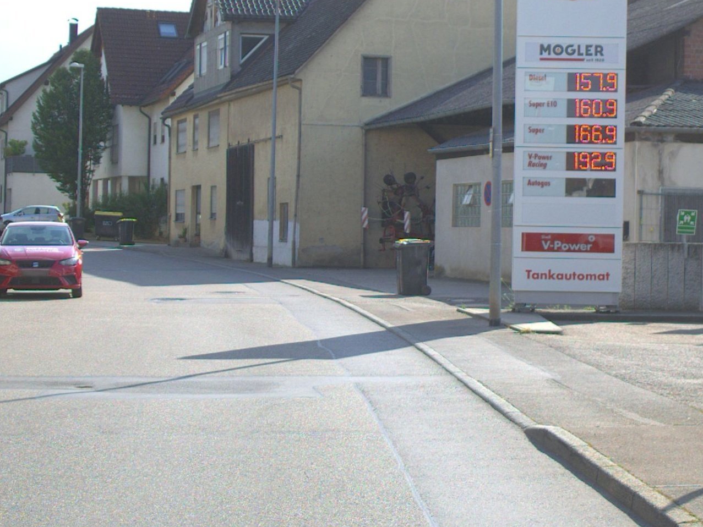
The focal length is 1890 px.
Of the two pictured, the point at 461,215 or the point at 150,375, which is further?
the point at 461,215

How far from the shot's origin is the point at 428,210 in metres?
57.0

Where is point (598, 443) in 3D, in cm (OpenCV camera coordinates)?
(159, 115, 1219)

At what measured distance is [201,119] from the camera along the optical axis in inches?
2925

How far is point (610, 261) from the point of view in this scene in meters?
29.2

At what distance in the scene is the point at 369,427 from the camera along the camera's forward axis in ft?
47.1

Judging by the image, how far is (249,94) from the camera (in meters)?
64.0

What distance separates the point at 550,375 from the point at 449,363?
2021mm

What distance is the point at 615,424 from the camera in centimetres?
1394

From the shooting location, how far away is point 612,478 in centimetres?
1065

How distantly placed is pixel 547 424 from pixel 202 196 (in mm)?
59845

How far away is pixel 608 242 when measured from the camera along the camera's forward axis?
1148 inches

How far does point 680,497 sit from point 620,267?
768 inches

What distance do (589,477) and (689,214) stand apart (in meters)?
24.9

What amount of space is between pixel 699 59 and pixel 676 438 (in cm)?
3411

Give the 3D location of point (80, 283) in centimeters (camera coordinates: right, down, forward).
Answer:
(-507, 36, 3528)

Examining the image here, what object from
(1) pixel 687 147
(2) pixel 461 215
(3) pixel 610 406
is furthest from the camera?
(2) pixel 461 215

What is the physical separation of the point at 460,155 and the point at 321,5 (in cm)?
2208

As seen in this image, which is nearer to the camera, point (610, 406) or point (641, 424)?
point (641, 424)

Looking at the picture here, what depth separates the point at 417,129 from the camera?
56.8m

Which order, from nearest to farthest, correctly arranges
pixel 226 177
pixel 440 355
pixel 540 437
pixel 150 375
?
pixel 540 437 → pixel 150 375 → pixel 440 355 → pixel 226 177

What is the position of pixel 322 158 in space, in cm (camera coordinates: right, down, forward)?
(-85, -310, 5615)

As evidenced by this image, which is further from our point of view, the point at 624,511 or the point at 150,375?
the point at 150,375
